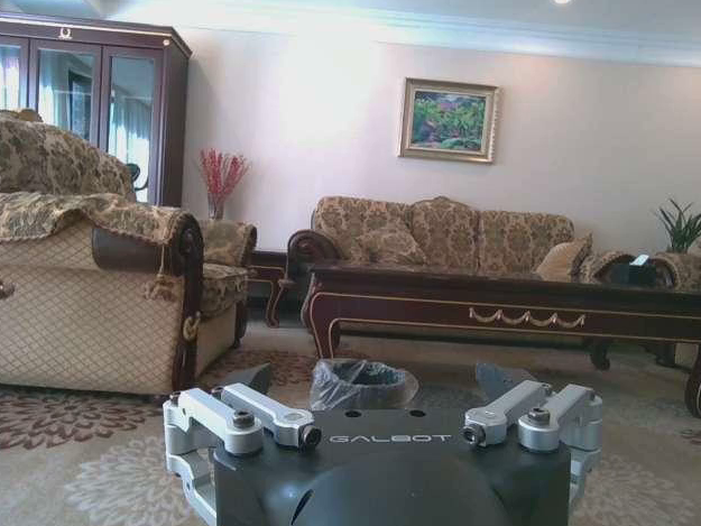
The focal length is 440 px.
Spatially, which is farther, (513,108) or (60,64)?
(513,108)

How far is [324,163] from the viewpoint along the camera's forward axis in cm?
372.6

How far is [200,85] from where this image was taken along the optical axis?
367.8 centimetres

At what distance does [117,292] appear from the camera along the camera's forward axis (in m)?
1.45

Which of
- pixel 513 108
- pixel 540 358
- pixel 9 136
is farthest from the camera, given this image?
pixel 513 108

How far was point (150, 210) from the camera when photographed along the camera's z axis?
4.307 ft

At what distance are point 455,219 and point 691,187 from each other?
7.099 ft

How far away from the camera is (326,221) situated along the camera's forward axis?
11.166 feet

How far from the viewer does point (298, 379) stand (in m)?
1.89

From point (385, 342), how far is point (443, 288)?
3.854 ft

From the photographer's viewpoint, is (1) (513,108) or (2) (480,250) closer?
(2) (480,250)

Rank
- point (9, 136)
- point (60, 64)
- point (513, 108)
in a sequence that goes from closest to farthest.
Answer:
point (9, 136)
point (60, 64)
point (513, 108)

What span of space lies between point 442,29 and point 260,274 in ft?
8.38

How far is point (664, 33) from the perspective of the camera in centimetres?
364.6

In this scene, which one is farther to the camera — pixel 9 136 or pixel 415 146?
pixel 415 146

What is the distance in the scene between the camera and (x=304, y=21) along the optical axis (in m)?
3.67

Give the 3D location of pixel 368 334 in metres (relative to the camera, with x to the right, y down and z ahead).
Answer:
(0.110, 0.444, 2.727)

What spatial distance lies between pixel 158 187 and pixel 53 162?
168.4 cm

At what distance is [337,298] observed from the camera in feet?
5.50

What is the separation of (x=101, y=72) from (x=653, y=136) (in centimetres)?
447.1

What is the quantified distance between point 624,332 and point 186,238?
166.1 cm

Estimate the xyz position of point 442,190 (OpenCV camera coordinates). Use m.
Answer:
(0.779, -0.618, 3.756)

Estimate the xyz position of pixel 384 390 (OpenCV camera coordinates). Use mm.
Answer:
(81, 308, 1056)
